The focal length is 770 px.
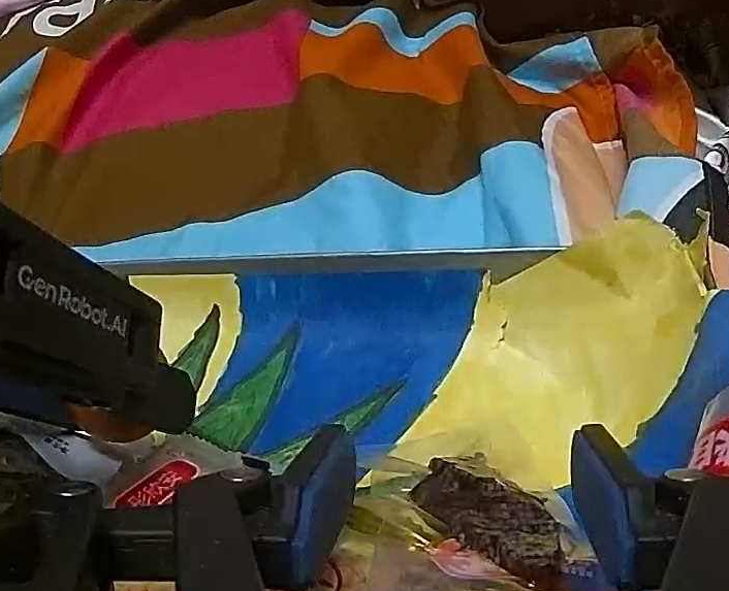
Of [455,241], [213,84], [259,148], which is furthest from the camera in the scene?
[213,84]

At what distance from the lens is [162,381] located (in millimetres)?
162

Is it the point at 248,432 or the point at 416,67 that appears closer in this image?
the point at 248,432

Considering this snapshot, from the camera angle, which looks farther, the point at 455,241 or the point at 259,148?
the point at 259,148

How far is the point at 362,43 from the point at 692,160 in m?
0.193

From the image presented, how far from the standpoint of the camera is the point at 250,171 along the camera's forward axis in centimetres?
36.0

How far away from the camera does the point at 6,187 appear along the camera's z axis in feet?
1.301

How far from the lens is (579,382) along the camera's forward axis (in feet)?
0.757

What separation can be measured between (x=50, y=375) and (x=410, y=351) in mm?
154

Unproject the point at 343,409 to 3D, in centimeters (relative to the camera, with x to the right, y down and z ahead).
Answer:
(-0.7, 3.8, 25.8)

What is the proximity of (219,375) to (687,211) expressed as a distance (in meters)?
0.190

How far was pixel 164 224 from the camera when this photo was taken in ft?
1.171

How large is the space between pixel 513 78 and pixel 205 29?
192 millimetres

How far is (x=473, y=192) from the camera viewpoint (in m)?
0.322

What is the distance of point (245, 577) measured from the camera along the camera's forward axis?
7.3cm

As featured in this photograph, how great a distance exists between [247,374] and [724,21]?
519mm

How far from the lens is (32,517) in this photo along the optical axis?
0.278ft

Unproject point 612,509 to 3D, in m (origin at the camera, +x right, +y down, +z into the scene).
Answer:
(0.034, 0.030, 0.102)

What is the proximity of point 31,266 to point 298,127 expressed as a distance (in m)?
0.260

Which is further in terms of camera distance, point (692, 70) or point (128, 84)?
point (692, 70)

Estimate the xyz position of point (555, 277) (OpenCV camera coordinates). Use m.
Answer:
(0.064, -0.006, 0.254)

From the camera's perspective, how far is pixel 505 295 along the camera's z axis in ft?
0.864

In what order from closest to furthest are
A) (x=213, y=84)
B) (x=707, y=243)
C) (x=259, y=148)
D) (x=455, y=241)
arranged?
(x=707, y=243), (x=455, y=241), (x=259, y=148), (x=213, y=84)
